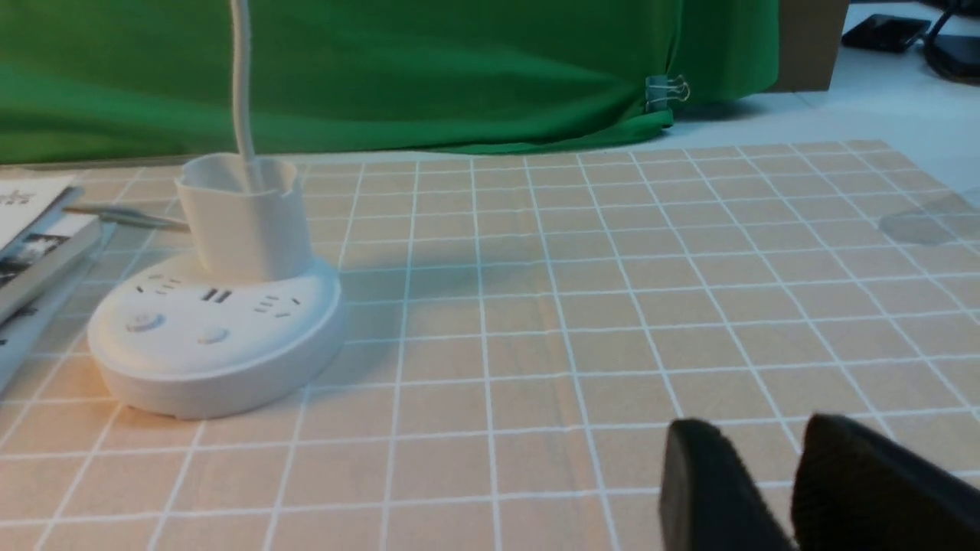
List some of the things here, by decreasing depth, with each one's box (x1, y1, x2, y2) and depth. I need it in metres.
black electronic device: [841, 14, 931, 54], 0.887 m
cardboard box: [769, 0, 850, 92], 0.706 m
green cloth: [0, 0, 777, 163], 0.605 m
magazine: [0, 176, 83, 259], 0.456 m
magazine: [0, 225, 114, 392], 0.406 m
white plastic cup: [176, 153, 313, 283], 0.385 m
white stick: [231, 0, 264, 194], 0.357 m
white round base: [87, 253, 345, 419], 0.353 m

